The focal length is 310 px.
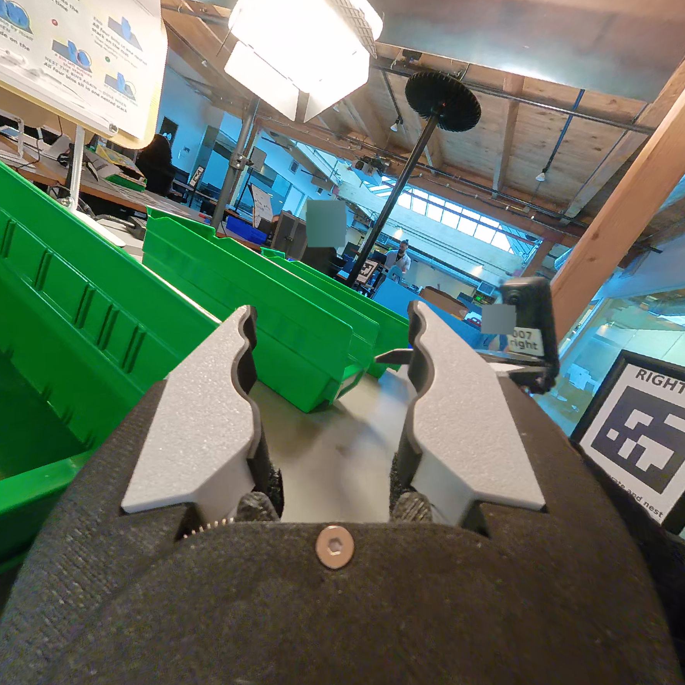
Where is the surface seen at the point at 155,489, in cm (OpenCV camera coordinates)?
(-3.8, 3.0, 6.2)

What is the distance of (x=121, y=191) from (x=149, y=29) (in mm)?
1586

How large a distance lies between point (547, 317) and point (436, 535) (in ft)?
1.08

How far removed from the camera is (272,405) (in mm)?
296

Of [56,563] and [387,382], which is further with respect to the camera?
[387,382]

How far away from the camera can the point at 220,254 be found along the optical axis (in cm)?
31.2

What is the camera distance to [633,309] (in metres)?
4.48

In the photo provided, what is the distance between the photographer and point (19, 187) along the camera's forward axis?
19.2cm

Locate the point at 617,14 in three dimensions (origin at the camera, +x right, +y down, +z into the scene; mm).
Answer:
(1430, -1716, 1634)

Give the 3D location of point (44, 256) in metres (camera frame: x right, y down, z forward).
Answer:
(-0.179, -0.052, 0.180)

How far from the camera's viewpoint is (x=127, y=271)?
0.16 meters

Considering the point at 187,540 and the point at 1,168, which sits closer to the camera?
the point at 187,540

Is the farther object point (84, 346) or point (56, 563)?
point (84, 346)

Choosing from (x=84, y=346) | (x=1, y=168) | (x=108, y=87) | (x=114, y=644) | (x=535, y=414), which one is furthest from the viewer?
(x=108, y=87)

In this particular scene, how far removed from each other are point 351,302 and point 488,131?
5.22 metres

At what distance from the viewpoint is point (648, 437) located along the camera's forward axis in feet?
1.98

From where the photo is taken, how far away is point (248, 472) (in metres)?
0.07

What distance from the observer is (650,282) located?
4.21 m

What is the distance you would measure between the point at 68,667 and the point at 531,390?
353mm

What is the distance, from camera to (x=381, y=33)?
82.69 inches

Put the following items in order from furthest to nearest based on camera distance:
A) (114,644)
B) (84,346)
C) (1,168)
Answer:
1. (1,168)
2. (84,346)
3. (114,644)

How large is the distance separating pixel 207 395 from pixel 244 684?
0.06 metres

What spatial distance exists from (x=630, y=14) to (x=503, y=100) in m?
2.07
